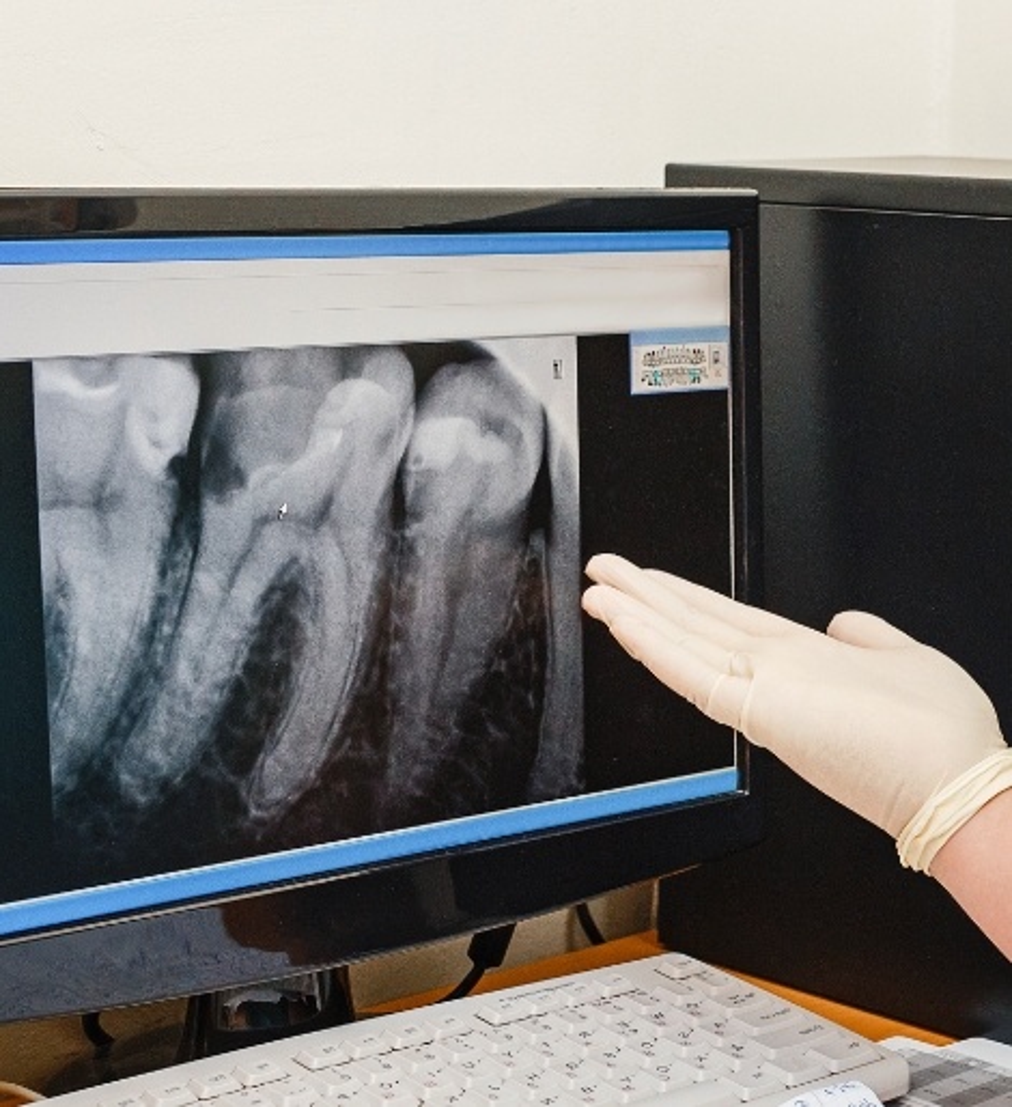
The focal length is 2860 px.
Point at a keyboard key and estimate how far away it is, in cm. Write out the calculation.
Position in the image: (793, 1037)
Edge pixels: (756, 1045), (836, 1028)
Span in the image = √((836 − 756)² + (1045 − 1028)²) = 82 px
True span ≈ 3.0 cm
Depth = focal length × true span ÷ span in the image = 2860 × 3.0 ÷ 82 = 104.6 cm
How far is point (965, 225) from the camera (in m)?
1.098
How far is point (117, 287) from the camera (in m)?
0.964
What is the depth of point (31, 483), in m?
0.959
